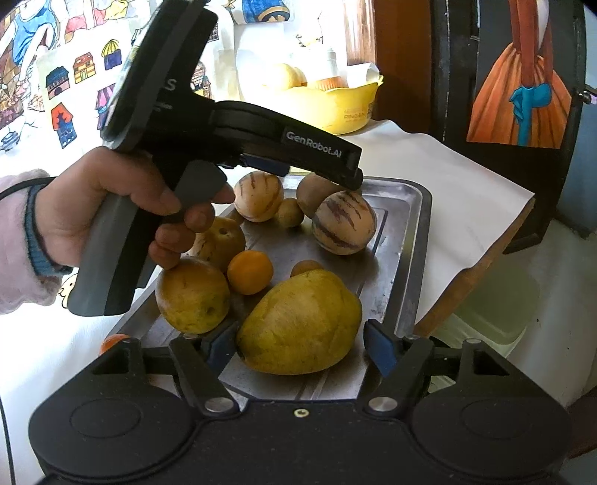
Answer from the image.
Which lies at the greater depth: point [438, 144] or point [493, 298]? The farther one is point [493, 298].
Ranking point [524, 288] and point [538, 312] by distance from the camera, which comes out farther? Point [538, 312], I'd say.
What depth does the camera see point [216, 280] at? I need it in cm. Looks like 17.1 cm.
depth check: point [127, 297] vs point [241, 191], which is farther Point [241, 191] is further.
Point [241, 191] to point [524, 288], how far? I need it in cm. ~61.9 cm
